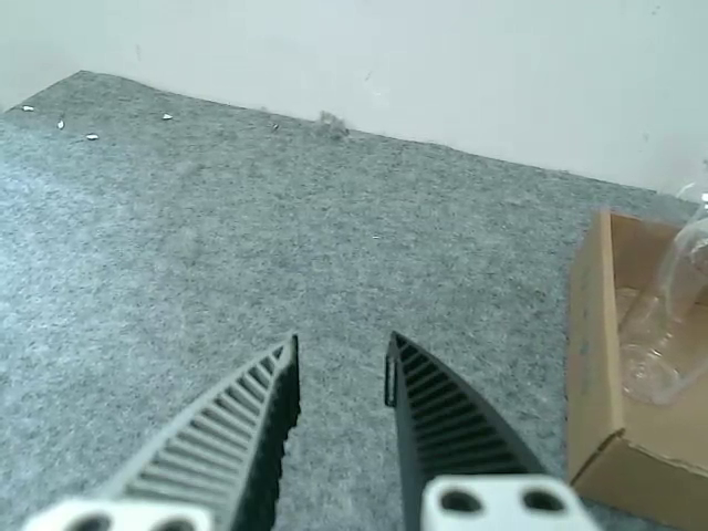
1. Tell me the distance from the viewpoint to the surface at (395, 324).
29.7 cm
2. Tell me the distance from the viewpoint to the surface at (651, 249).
31.1 cm
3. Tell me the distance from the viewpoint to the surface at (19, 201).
37.6 cm
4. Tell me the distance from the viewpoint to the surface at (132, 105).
50.8 cm
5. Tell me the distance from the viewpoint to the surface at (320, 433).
24.2 cm
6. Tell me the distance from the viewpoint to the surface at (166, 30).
49.8 cm
